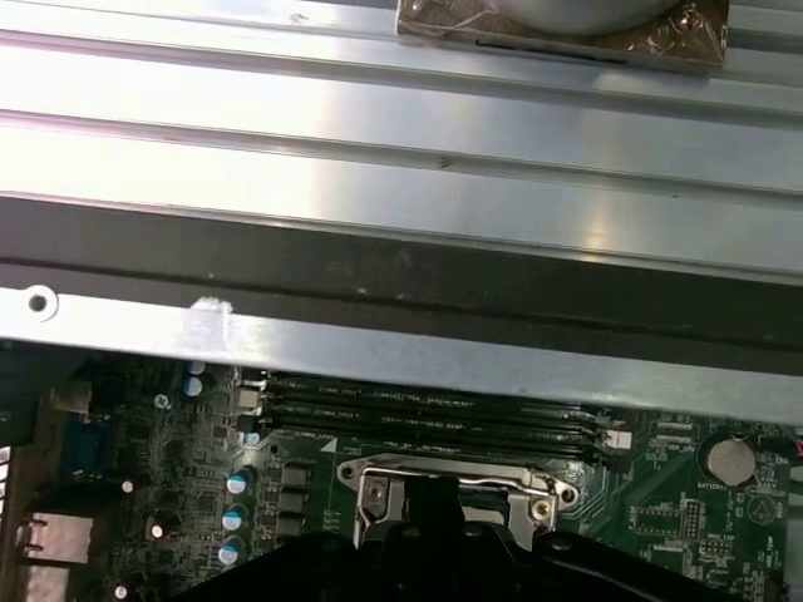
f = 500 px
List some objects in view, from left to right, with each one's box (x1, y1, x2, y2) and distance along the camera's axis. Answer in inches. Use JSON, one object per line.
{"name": "green motherboard", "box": [93, 357, 790, 602], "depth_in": 7.9}
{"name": "brown box", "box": [396, 0, 729, 73], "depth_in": 9.4}

